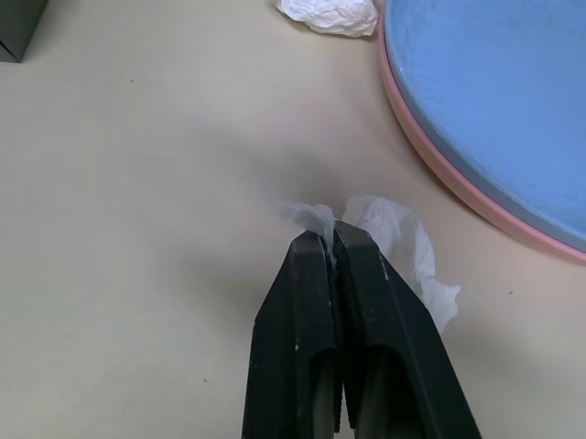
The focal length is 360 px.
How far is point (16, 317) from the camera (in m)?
0.120
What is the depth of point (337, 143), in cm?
16.2
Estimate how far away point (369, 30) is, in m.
0.172
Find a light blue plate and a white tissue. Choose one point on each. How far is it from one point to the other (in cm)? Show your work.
Light blue plate: at (491, 72), depth ≈ 17.0 cm
White tissue: at (344, 17), depth ≈ 16.8 cm
Gap across the image ≈ 7.4 cm
Depth gap = 17.0 - 16.8 = 0.2 cm
Distance = √(gap across the image² + depth gap²) = √(7.4² + 0.2²) = 7.4 cm
